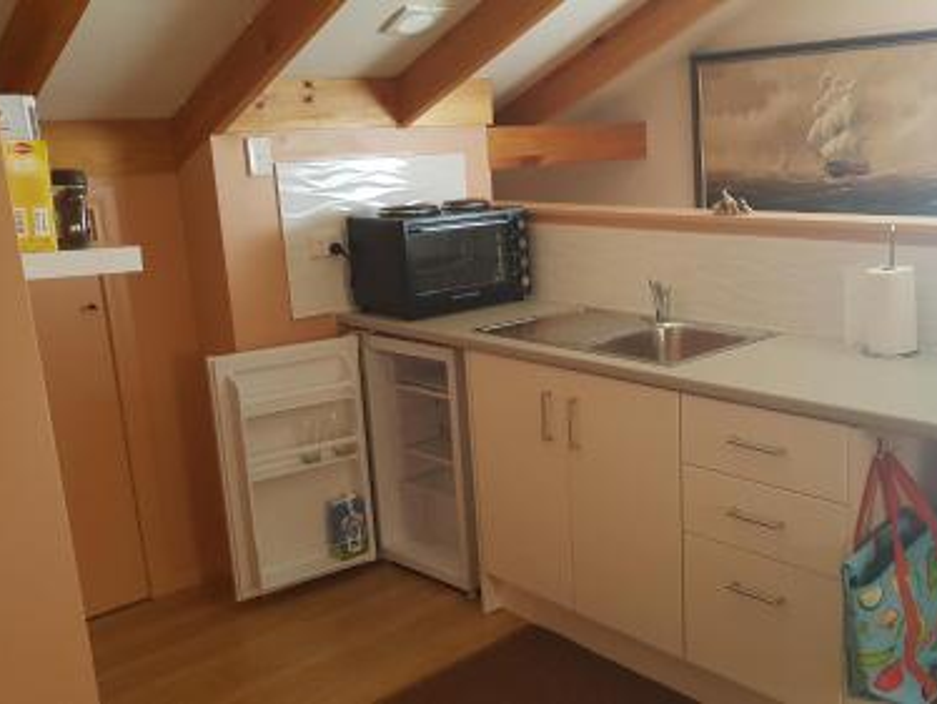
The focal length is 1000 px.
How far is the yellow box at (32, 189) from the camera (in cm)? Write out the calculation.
Endpoints: (24, 140), (39, 252)
Actual span: about 19.3 cm
Apparent span = sqrt((39 - 24)^2 + (252 - 140)^2) = 113 px
Depth = focal length * actual span / apparent span = 1000 * 19.3 / 113 = 170.8 cm
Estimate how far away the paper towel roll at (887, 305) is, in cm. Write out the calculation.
Endpoints: (887, 267), (887, 356)
Actual span: about 21.7 cm
Apparent span = 356 - 267 = 89 px
Depth = focal length * actual span / apparent span = 1000 * 21.7 / 89 = 243.8 cm
